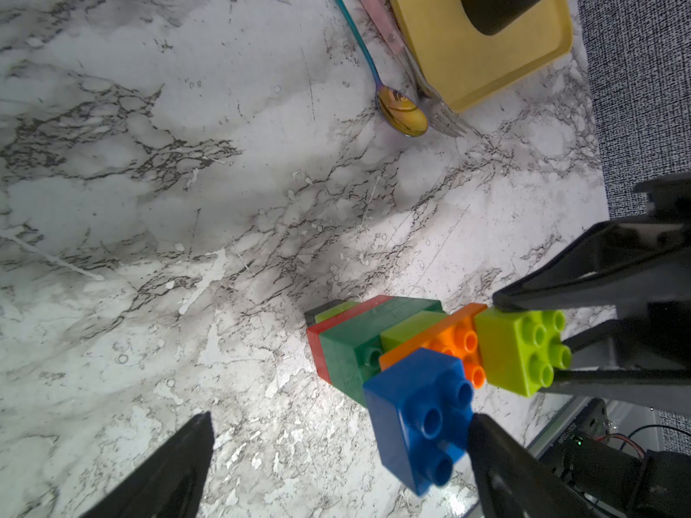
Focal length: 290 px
Q: What's the camera's distance to the spot at pixel <597, 139>, in mm? Write numbers in words.
A: Four hundred eighty-five millimetres.
Q: how far is the spot at pixel <532, 210> from the spot at pixel <597, 139> in real life
Give it in mm. Write numbers in words.
A: Two hundred thirty-seven millimetres.
Q: For the spot at pixel <532, 210> and the spot at pixel <597, 364>, whose distance to the camera is larger?
A: The spot at pixel <532, 210>.
Q: Of the spot at pixel <457, 308> and the spot at pixel <231, 120>, which lies nearer to the camera?
A: The spot at pixel <231, 120>.
Q: Looking at this photo, what's the depth of the spot at pixel <207, 216>, in mm? Write numbers in words.
A: One hundred eighty-eight millimetres.
Q: Give me the range from the camera to the spot at pixel <83, 323>. Give it in mm. Write numbers in words.
A: One hundred fifty-five millimetres.
Q: What's the as-the-crow-flies distance from the spot at pixel <207, 216> to the spot at pixel <231, 120>, in mm? Write numbers in words.
A: Sixty-five millimetres.
Q: How far apart are the spot at pixel <83, 323> and the spot at pixel <597, 364> in real space, point to point, in mm? Write numbers in words.
A: Two hundred seventy millimetres.
